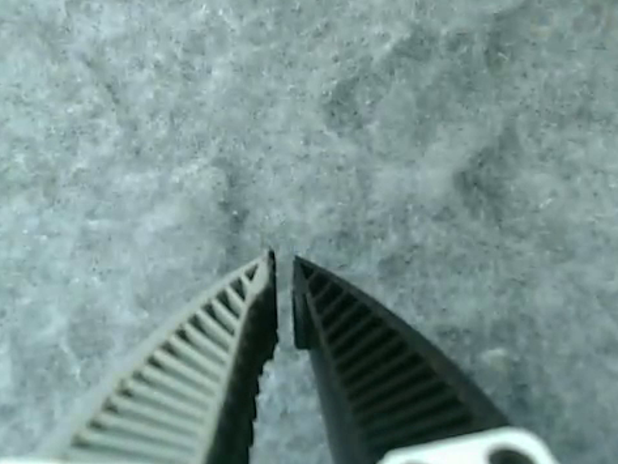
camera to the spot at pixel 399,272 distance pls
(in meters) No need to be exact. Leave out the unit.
0.17
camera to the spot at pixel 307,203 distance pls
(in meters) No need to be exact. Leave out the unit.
0.17
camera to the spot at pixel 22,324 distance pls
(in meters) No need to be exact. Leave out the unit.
0.17
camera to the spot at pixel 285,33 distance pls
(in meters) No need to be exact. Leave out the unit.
0.17
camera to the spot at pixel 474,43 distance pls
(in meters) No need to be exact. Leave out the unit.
0.17
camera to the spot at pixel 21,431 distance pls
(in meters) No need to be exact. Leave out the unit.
0.17
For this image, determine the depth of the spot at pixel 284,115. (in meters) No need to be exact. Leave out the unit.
0.17
